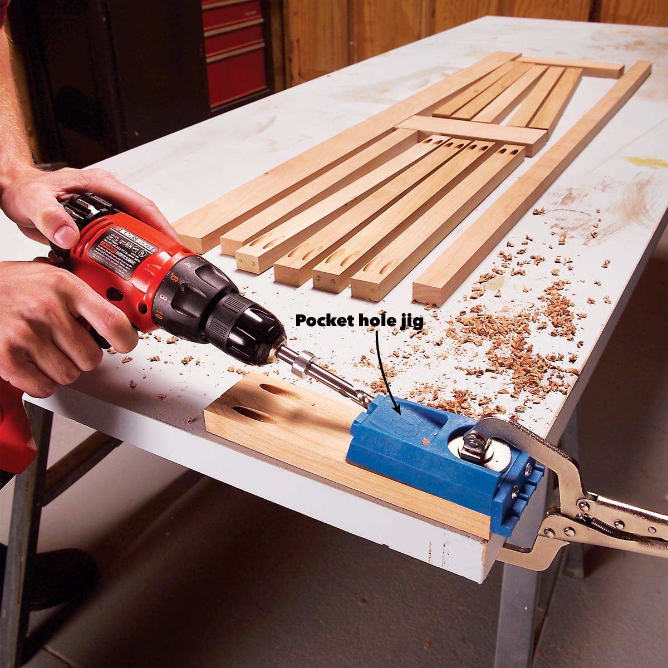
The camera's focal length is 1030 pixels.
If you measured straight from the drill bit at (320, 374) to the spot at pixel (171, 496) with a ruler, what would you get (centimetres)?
80.2
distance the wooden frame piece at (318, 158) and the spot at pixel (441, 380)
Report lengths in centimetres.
52.1
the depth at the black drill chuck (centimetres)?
91.5
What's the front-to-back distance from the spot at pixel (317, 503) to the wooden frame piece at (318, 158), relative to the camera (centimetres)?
49.9
